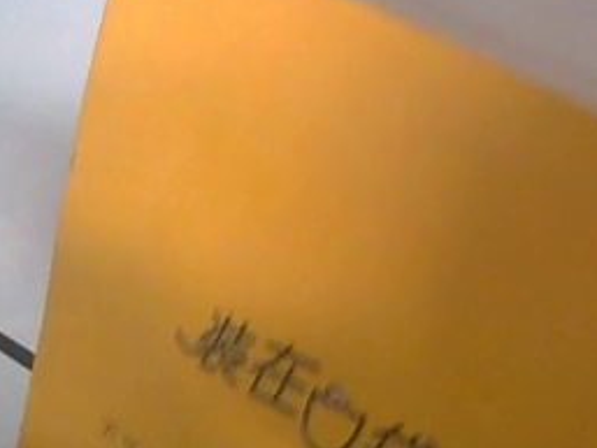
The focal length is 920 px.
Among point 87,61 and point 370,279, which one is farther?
point 87,61

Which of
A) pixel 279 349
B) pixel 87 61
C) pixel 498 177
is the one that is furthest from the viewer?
pixel 87 61

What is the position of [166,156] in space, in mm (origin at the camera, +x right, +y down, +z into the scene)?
(-18, -9, 129)

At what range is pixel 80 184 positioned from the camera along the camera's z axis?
14.2 centimetres

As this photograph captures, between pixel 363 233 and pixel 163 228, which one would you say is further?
pixel 163 228

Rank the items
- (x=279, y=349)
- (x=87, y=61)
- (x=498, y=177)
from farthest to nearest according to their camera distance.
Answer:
(x=87, y=61), (x=279, y=349), (x=498, y=177)

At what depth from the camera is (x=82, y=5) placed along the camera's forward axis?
0.547 ft

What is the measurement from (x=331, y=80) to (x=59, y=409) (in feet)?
0.246

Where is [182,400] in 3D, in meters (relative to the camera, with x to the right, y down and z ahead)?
(-0.016, 0.025, 0.131)

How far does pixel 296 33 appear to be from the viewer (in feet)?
0.368

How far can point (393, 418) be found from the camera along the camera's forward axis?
0.107m

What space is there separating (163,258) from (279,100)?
31 mm

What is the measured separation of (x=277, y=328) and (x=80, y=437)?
0.157 ft

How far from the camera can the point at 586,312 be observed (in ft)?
0.293

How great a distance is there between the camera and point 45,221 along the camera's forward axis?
0.589 ft

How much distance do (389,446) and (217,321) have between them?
31 mm

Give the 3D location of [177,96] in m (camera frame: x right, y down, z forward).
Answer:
(-0.016, -0.017, 0.127)

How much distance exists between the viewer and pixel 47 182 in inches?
7.02

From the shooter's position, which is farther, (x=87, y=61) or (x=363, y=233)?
(x=87, y=61)

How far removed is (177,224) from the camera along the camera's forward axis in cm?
12.9

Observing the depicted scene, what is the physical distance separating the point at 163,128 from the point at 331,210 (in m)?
0.031

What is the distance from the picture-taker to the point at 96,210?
140 millimetres

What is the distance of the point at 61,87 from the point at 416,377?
0.098 metres
